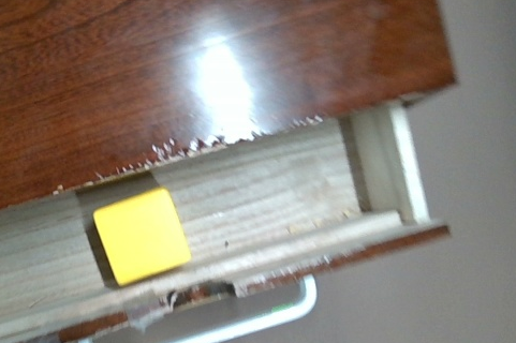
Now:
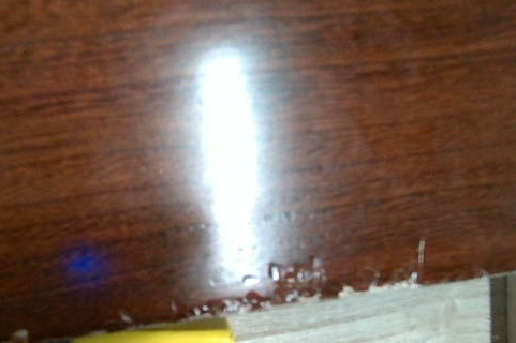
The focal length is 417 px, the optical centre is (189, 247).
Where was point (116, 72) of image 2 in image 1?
[78, 81]
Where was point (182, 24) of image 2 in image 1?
[100, 56]
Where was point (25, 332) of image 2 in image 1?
[61, 186]
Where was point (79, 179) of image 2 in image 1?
[71, 124]
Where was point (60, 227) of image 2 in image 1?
[67, 144]
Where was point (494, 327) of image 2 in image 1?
[357, 192]
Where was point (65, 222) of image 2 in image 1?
[69, 142]
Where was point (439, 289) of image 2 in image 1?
[314, 173]
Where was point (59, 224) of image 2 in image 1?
[67, 143]
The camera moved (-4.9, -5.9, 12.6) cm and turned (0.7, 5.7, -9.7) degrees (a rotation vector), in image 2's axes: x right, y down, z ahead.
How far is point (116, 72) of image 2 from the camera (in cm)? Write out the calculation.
Match in image 1: (78, 81)
Lens distortion: small
With the camera's turn undone = (78, 81) rotated by (-0.7, -5.7, 9.7) degrees = (63, 62)
Disparity in x = 63 - 116 = -53 px
Pixels from centre = 63 - 189 = -126 px
Depth = (focal length · move right - pixels from centre · move ahead) / disparity = (417 · (-4.9) - (-126) · 12.6) / (-53) = (-2043.3 - (-1587.6)) / (-53) = -455.7 / (-53) = 8.6 cm
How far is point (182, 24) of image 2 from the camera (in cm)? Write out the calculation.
Match in image 1: (100, 56)
Lens distortion: small
With the camera's turn undone = (100, 56) rotated by (-0.7, -5.7, 9.7) degrees = (90, 42)
Disparity in x = 90 - 182 = -92 px
Pixels from centre = 90 - 189 = -99 px
Depth = (focal length · move right - pixels from centre · move ahead) / disparity = (417 · (-4.9) - (-99) · 12.6) / (-92) = (-2043.3 - (-1247.4)) / (-92) = -795.9 / (-92) = 8.7 cm
